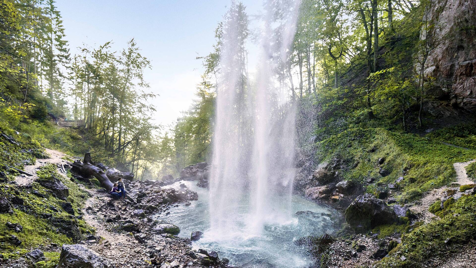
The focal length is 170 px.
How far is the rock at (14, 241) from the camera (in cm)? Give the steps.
Edges: (9, 236), (21, 243)
Actual span: about 26.9 cm
Apparent span = sqrt((21 - 9)^2 + (243 - 236)^2) = 14 px
Depth = focal length * actual span / apparent span = 170 * 26.9 / 14 = 326.6 cm
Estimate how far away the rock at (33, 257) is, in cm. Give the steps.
Edges: (26, 258), (43, 252)
Actual span: about 32.9 cm
Apparent span = sqrt((43 - 26)^2 + (258 - 252)^2) = 18 px
Depth = focal length * actual span / apparent span = 170 * 32.9 / 18 = 310.7 cm
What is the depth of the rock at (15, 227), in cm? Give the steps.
Edges: (5, 225), (22, 227)
Actual span: about 34.6 cm
Apparent span = sqrt((22 - 5)^2 + (227 - 225)^2) = 17 px
Depth = focal length * actual span / apparent span = 170 * 34.6 / 17 = 346.0 cm
